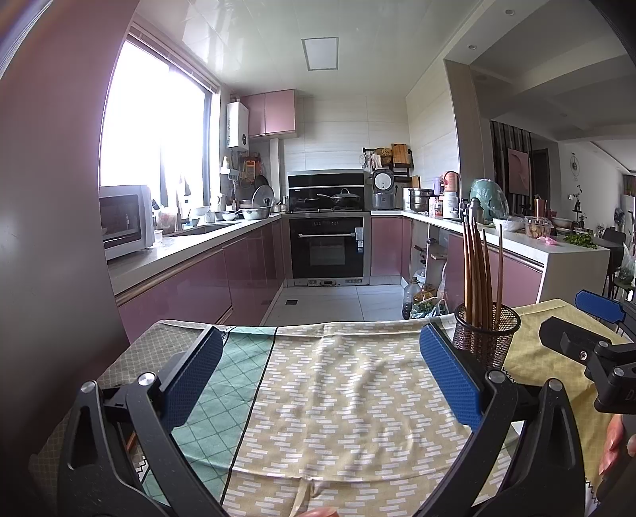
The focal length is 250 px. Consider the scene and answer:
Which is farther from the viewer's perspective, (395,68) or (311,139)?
(311,139)

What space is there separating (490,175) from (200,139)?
3.664m

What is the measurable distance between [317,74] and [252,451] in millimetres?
2807

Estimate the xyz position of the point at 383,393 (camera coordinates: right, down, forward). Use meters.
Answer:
(0.077, 0.166, 0.260)

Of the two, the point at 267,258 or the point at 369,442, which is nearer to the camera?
the point at 369,442

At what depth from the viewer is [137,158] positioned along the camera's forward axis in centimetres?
114.7

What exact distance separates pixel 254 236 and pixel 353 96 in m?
2.247

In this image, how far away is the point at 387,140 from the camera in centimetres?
271.3

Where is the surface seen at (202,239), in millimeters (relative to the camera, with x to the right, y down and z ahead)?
(-512, -77, 975)

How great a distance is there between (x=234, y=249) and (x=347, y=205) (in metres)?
1.569

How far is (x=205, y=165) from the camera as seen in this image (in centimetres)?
212.3

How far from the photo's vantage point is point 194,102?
1.756m

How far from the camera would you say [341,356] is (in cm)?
34.0

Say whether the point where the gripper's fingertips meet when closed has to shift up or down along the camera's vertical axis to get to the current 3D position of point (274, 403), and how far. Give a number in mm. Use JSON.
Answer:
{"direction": "down", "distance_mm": 137}

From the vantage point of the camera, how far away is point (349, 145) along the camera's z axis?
275.0 cm

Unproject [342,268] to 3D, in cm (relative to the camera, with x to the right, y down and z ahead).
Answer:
(23.0, 11.3, 255.4)

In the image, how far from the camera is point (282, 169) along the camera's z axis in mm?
2838

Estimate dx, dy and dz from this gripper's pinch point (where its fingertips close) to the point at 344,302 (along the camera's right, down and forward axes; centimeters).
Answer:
(21.2, 37.1, 207.5)

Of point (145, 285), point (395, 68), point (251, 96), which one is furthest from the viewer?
point (251, 96)

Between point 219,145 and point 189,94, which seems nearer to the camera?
point 189,94

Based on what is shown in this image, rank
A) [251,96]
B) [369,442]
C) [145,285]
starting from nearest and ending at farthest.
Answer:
1. [369,442]
2. [145,285]
3. [251,96]

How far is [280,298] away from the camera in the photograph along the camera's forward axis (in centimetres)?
233.9

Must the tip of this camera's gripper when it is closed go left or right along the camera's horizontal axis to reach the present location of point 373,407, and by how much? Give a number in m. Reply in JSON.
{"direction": "right", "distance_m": 0.061}

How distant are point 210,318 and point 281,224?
5.320ft

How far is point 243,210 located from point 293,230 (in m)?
0.716

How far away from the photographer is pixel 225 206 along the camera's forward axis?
7.257 feet

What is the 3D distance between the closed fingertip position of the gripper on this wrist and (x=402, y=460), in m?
0.177
